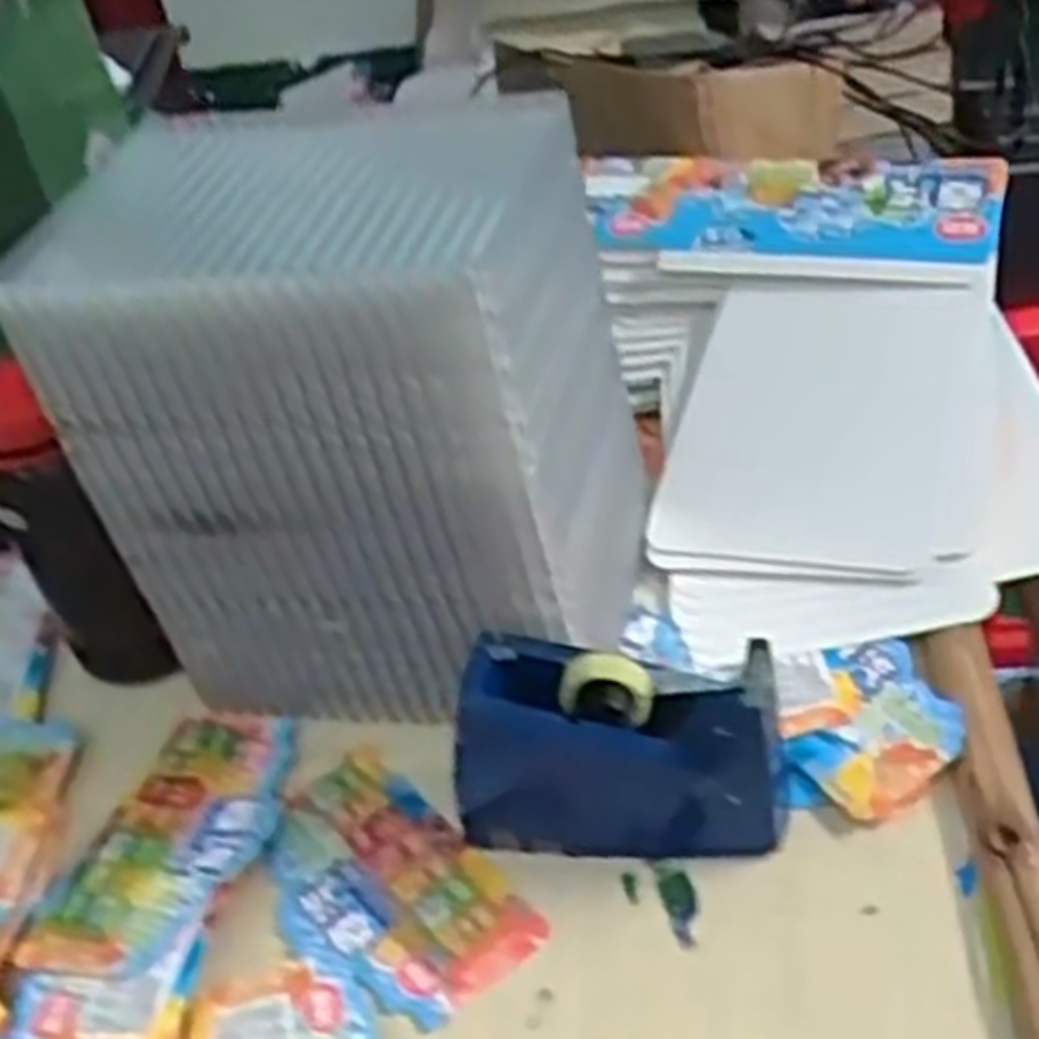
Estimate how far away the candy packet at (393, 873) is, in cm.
58.2
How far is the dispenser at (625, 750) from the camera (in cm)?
57.7
